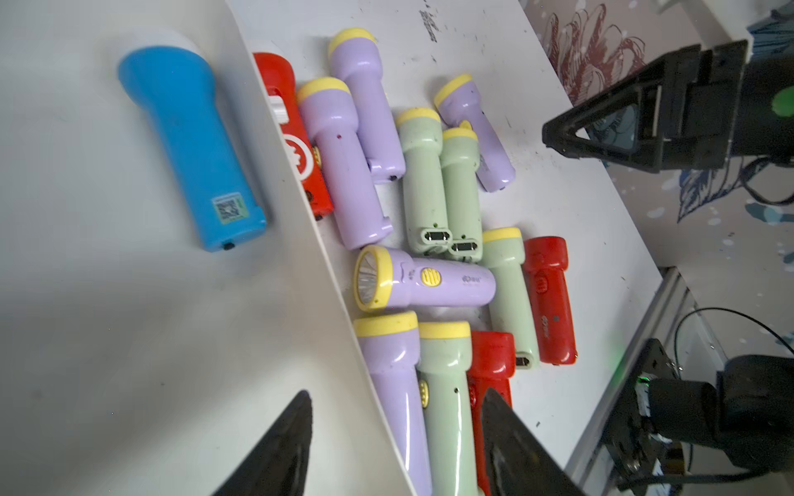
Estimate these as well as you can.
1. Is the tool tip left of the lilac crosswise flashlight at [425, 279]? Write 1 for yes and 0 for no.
1
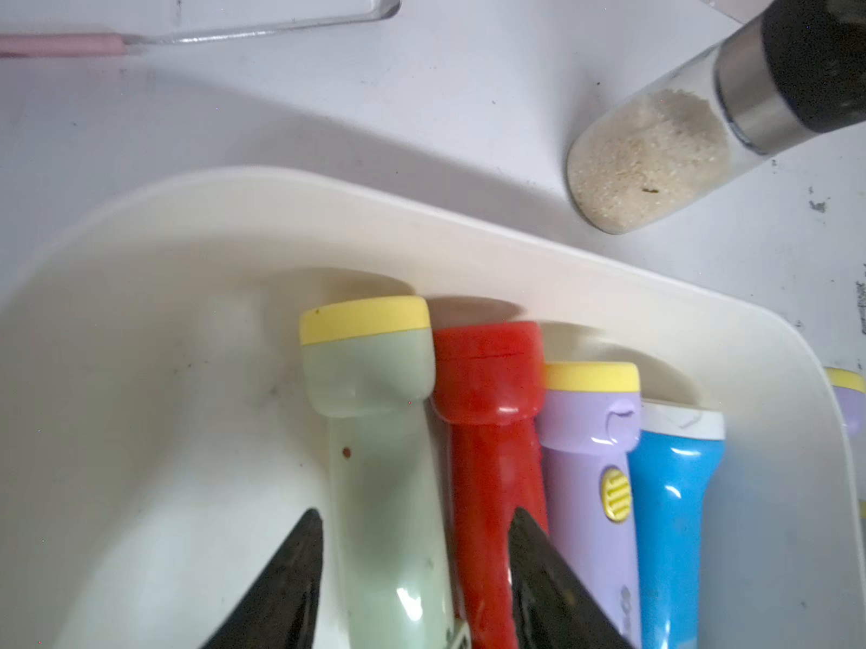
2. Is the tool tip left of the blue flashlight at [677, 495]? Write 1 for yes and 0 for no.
1
